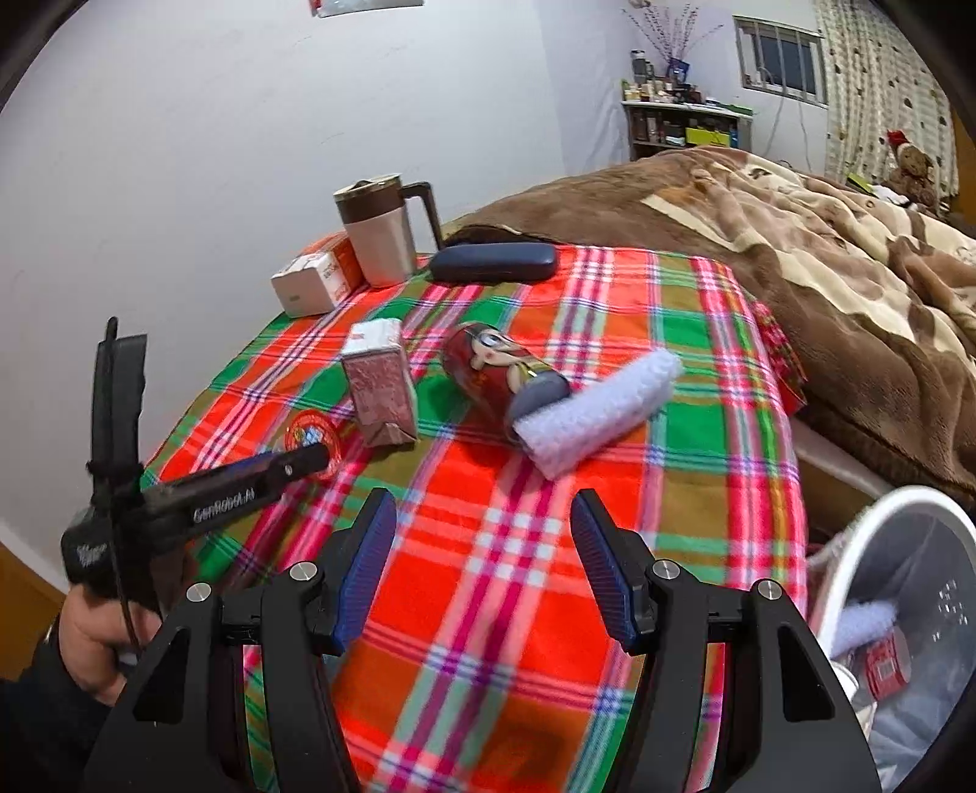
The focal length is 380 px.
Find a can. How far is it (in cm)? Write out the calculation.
Location: (503, 378)
Opposite edges: (471, 399), (526, 348)
Apparent size = √((526 - 471)² + (399 - 348)²) = 75 px
Physical size ≈ 4.6 cm
Distance = focal length × physical size / apparent size = 380 × 4.6 / 75 = 23.3 cm
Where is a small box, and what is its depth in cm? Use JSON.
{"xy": [374, 359], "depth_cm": 21.3}
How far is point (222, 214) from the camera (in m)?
0.696
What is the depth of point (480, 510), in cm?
21.0
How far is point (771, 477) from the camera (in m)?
0.173
